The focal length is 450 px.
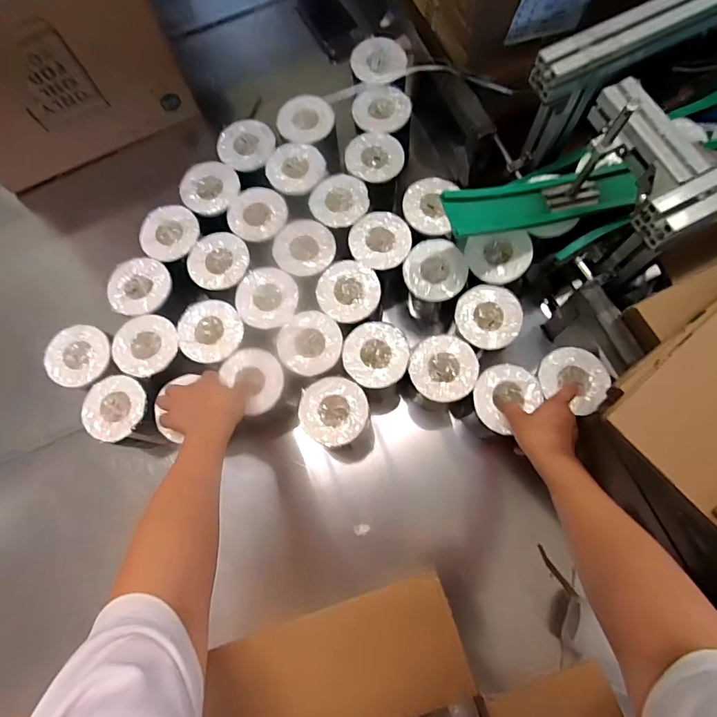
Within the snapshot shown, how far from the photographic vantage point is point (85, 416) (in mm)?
628

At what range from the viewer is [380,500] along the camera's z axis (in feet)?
3.041

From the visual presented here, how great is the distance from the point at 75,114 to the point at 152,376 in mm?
502

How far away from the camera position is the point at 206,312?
0.655m

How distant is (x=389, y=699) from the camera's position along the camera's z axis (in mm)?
361

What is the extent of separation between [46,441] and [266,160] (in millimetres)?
919

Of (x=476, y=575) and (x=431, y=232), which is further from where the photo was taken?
(x=476, y=575)

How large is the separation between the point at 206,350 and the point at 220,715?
0.431m

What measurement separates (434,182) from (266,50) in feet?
1.984

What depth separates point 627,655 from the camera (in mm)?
340

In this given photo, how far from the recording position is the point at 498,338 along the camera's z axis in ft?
2.054

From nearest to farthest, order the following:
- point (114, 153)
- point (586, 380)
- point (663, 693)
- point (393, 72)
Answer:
point (663, 693) → point (586, 380) → point (393, 72) → point (114, 153)

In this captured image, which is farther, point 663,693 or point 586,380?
point 586,380

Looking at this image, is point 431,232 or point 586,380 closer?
point 586,380

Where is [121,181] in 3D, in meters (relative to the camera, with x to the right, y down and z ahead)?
(-0.473, -0.353, 0.901)

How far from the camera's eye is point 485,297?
638mm

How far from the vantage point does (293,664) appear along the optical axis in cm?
35.6

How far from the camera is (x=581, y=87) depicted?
0.560 meters

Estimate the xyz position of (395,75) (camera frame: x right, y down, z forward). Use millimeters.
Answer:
(61, -463, 741)

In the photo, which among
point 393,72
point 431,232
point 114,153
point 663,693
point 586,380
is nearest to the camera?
point 663,693

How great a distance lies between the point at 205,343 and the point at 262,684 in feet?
1.414

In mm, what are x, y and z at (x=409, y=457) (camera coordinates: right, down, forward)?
(110, 211, 964)

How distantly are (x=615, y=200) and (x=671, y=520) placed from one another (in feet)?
1.457
